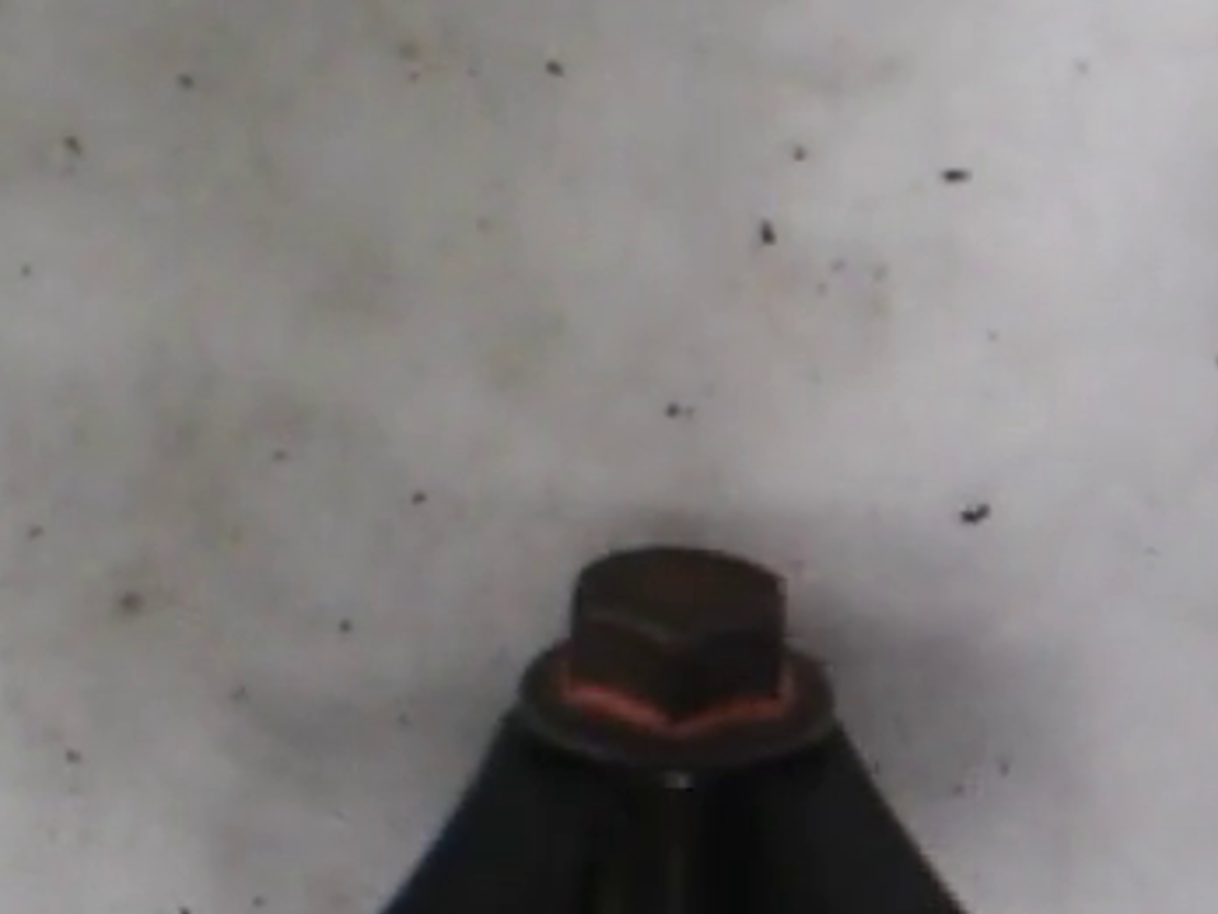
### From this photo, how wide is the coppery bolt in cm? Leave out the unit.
1.4

